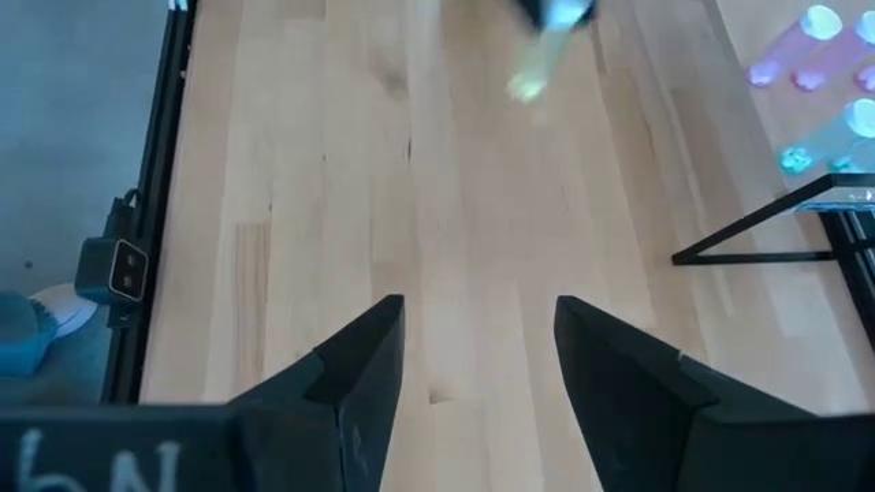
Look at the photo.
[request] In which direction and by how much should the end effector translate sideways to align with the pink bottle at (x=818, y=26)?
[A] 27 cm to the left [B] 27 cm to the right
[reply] B
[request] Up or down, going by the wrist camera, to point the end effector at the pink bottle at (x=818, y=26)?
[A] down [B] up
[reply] B
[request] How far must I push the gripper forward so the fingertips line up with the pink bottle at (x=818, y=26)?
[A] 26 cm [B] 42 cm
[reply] A
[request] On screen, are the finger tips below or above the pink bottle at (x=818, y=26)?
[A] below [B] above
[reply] A
